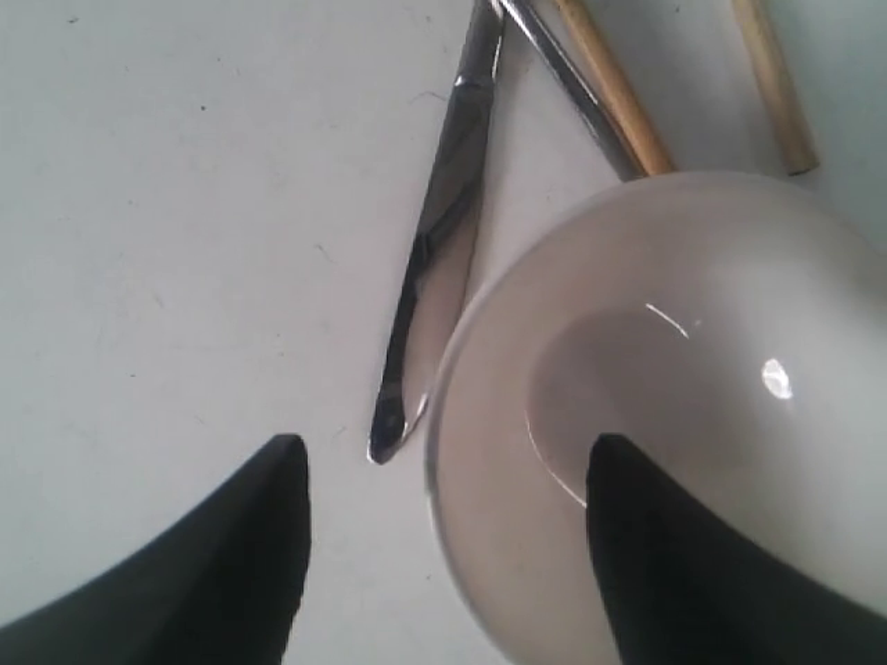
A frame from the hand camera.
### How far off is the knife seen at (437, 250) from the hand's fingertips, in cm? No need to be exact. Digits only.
8

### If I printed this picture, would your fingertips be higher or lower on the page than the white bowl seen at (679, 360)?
lower

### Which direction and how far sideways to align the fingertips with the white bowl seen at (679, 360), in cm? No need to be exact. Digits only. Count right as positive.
6

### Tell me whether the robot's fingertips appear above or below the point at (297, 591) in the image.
above

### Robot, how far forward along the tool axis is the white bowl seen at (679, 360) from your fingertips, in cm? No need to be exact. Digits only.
7

